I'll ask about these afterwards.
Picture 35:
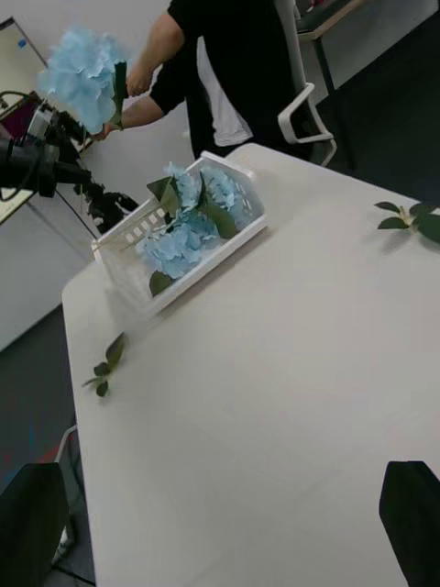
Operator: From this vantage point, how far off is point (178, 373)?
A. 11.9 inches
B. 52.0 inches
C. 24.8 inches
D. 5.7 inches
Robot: C
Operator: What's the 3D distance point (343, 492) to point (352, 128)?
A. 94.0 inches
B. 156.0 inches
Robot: A
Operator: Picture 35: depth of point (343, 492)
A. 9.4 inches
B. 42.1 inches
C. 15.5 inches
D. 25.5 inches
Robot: C
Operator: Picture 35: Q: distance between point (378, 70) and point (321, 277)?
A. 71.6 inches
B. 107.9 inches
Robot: B
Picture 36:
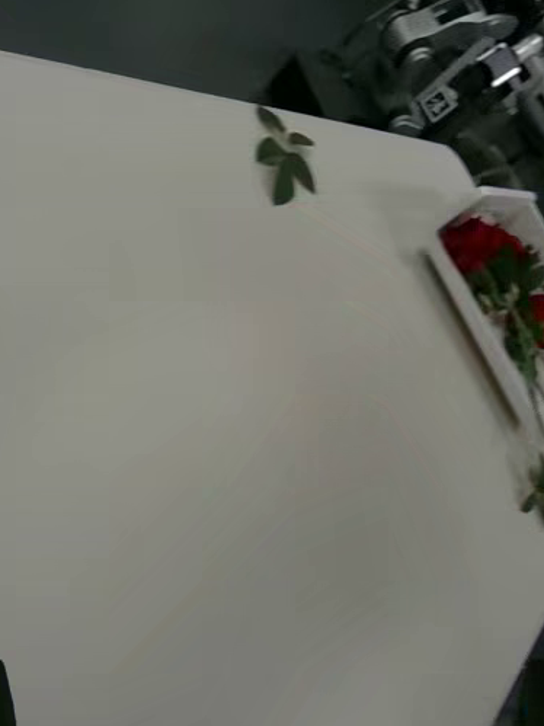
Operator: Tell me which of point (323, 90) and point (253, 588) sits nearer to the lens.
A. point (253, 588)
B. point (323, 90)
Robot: A
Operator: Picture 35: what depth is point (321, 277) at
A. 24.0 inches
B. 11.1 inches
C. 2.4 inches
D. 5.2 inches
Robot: A
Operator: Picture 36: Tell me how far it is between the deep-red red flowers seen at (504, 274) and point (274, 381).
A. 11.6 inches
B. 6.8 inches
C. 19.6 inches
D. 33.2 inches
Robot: C
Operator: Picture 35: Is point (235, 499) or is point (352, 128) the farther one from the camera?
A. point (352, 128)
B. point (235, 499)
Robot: A
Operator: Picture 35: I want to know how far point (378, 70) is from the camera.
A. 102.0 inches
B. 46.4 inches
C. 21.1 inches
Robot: A
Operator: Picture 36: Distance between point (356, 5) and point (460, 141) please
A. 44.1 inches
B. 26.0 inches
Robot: A
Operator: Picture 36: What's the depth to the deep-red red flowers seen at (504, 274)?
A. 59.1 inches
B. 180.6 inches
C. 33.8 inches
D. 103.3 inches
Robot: C
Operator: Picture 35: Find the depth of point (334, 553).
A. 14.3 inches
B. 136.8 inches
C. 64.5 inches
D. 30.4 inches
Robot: A
